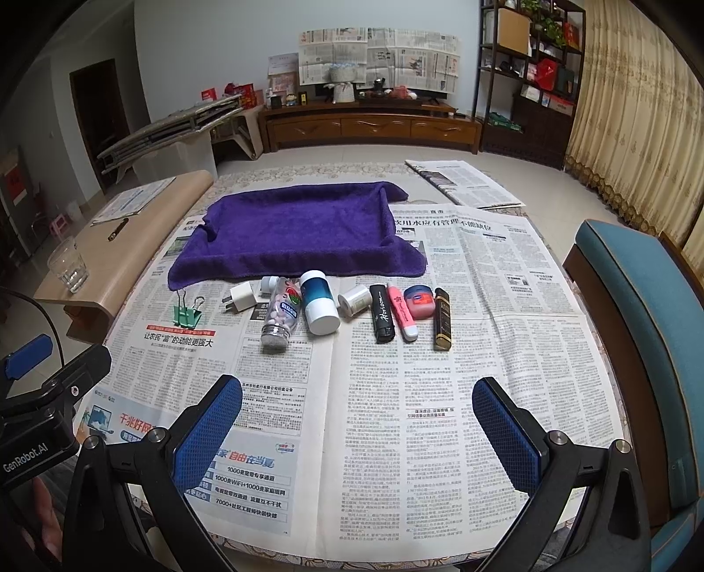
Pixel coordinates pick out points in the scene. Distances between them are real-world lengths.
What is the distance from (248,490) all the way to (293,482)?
0.047 m

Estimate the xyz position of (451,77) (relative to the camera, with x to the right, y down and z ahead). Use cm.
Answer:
(76.9, -182.1, 155.0)

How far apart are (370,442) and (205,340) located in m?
0.234

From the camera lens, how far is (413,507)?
18.5 centimetres

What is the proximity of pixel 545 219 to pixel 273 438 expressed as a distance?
1.734 metres

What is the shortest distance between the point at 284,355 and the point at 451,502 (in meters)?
0.233

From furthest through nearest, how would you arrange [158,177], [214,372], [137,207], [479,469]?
1. [158,177]
2. [137,207]
3. [214,372]
4. [479,469]

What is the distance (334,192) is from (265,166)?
164.0 cm

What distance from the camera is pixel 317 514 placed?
0.183 metres

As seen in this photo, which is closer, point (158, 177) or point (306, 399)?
point (306, 399)

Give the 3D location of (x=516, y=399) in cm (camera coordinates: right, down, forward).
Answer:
(17.2, 10.7, 24.3)

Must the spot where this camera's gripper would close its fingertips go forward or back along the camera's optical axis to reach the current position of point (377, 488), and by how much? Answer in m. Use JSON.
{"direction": "forward", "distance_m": 0.071}

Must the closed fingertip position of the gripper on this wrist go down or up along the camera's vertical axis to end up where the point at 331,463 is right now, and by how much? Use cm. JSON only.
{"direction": "down", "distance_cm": 11.3}

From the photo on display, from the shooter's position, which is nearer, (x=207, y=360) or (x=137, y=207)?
(x=207, y=360)

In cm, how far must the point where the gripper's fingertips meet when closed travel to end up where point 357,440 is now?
13.9

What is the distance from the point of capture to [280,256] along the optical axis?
35.3 cm

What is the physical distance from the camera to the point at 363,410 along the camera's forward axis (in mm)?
251

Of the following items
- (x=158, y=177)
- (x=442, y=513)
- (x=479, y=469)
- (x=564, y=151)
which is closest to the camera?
(x=442, y=513)

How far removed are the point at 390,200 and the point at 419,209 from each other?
0.206ft

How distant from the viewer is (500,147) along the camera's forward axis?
191.8 centimetres

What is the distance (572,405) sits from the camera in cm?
22.9

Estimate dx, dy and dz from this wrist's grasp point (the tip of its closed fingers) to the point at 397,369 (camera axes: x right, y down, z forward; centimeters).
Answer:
(4.1, 3.7, 15.1)

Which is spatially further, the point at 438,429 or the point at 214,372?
the point at 214,372

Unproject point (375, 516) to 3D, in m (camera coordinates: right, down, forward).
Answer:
(0.016, 0.189, 0.181)

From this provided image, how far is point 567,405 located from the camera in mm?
229

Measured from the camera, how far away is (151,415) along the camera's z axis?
0.233 m

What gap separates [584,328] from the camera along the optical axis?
0.975ft
